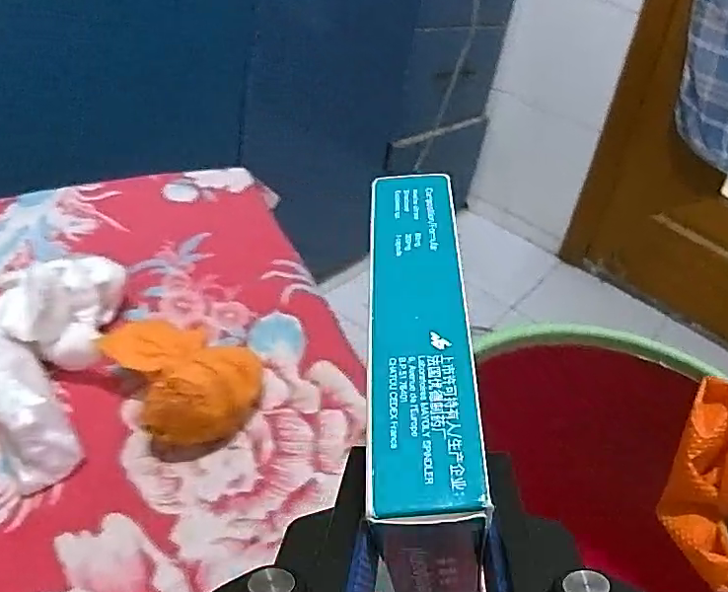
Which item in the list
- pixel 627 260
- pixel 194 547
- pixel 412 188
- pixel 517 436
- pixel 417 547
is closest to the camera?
pixel 417 547

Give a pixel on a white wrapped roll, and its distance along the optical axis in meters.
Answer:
(21, 409), 0.204 meters

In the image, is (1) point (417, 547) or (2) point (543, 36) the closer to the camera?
(1) point (417, 547)

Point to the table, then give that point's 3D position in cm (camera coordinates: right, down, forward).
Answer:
(79,555), at (-10.7, 9.4, 19.3)

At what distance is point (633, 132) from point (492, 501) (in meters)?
1.331

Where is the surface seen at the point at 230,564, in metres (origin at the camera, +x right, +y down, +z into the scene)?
(-0.050, 0.096, 0.201)

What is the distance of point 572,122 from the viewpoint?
1.330m

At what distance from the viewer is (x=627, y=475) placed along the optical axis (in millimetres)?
407

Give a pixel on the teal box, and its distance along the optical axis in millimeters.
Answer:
(425, 355), 103 millimeters

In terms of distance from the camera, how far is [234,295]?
1.059 ft

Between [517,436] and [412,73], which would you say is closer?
[517,436]

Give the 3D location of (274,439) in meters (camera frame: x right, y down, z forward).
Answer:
(-0.038, 0.060, 0.251)

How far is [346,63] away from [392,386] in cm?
94.4

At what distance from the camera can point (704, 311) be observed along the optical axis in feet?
4.218

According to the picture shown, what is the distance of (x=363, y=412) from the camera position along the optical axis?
267 mm

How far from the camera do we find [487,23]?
1231mm

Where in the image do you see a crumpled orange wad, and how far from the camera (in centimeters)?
(198, 385), 23.3 centimeters

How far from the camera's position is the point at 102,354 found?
0.853 feet

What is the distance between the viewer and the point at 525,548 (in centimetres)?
8.3

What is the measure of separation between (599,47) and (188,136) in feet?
3.054

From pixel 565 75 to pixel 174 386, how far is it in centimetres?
130.3
